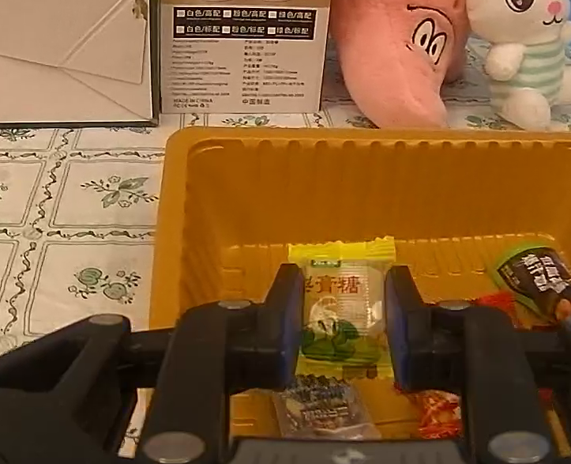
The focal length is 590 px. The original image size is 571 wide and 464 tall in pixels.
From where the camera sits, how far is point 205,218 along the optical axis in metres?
0.324

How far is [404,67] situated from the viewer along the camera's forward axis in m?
0.439

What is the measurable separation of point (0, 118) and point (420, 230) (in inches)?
12.94

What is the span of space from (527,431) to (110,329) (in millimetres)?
67

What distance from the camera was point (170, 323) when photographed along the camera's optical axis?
22.5 cm

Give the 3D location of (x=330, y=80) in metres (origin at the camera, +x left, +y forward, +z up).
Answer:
(-0.040, 0.525, 0.138)

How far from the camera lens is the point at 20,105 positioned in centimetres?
42.2

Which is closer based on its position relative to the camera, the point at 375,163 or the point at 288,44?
the point at 375,163

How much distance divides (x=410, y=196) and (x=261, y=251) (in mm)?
94

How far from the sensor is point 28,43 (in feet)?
1.294

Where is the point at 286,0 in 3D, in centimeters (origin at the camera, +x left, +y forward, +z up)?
(0.1, 42.5, 17.5)

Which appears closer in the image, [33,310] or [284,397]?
[284,397]

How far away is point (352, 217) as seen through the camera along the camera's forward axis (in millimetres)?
350

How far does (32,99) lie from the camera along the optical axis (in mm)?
422

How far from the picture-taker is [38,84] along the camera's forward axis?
41.5cm

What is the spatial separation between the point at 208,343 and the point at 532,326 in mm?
261

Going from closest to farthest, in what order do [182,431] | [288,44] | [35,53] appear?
[182,431]
[35,53]
[288,44]

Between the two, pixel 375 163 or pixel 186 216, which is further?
pixel 375 163

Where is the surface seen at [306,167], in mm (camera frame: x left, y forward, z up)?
(-11, 330, 36)

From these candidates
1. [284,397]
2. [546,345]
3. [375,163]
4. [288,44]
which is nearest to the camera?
[546,345]

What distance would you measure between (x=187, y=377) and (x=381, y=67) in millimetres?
404

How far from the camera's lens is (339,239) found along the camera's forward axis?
35.7 centimetres

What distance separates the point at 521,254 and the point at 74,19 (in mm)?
343
